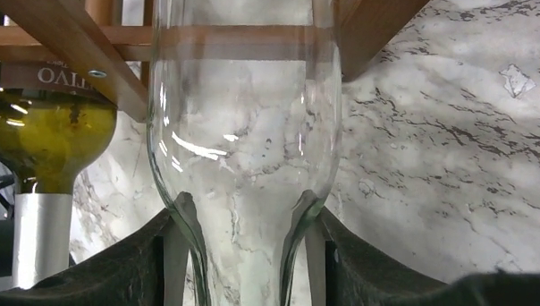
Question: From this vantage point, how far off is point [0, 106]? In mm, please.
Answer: about 198 millimetres

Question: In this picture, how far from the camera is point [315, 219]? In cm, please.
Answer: about 12.0 centimetres

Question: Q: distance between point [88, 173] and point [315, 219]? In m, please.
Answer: about 0.309 metres

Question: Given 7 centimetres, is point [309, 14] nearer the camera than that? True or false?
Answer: false

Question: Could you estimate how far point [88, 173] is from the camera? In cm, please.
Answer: about 36.6 centimetres

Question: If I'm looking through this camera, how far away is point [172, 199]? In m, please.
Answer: about 0.112 metres

